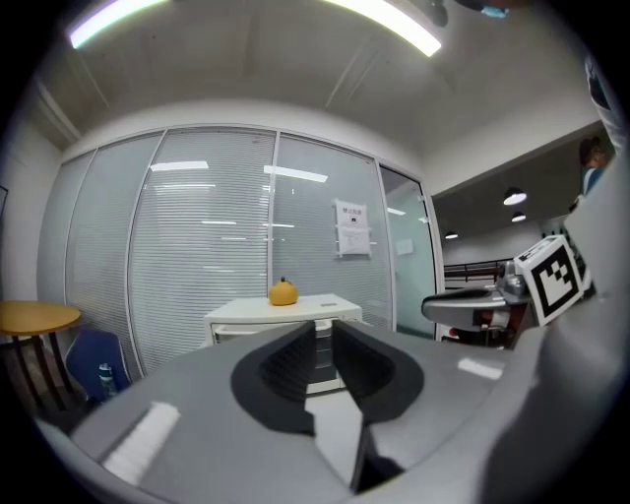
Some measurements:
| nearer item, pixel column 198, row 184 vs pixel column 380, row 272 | Pixel column 198, row 184 |
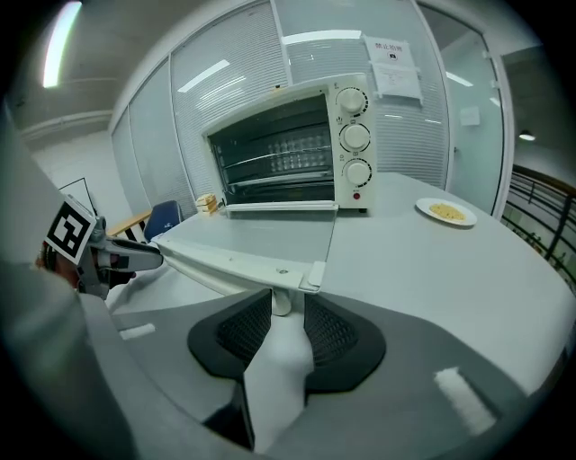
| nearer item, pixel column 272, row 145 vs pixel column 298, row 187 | Pixel column 298, row 187 |
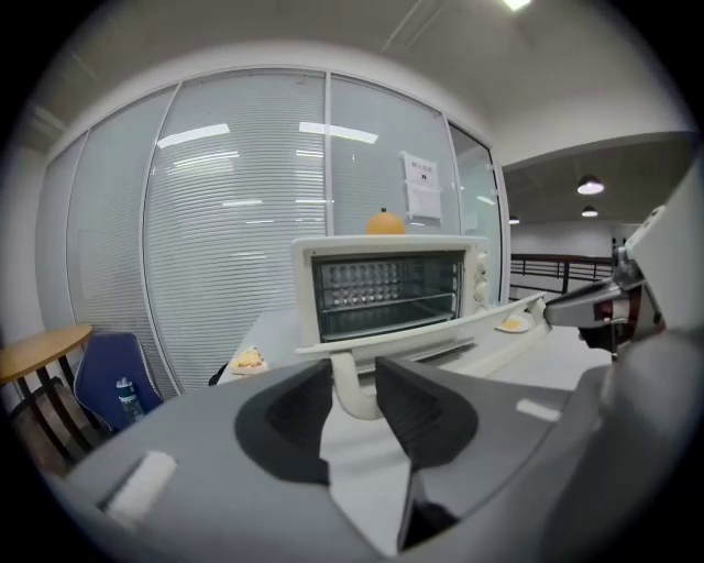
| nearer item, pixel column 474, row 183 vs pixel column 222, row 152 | Pixel column 222, row 152 |
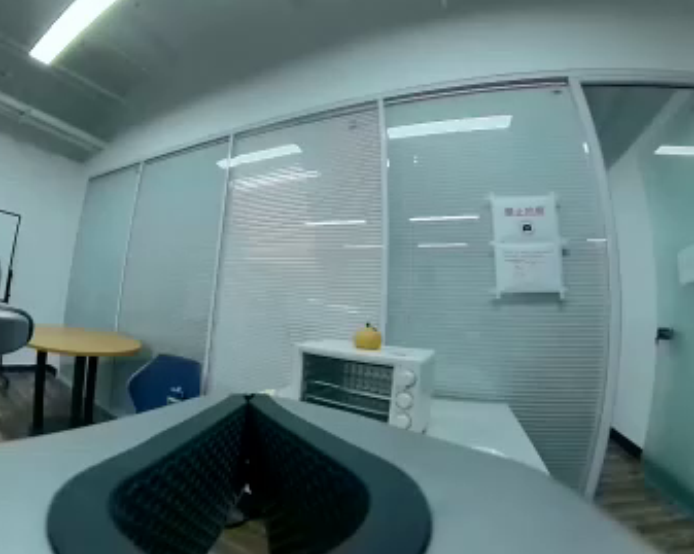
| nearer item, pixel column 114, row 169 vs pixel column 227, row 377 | Pixel column 227, row 377 |
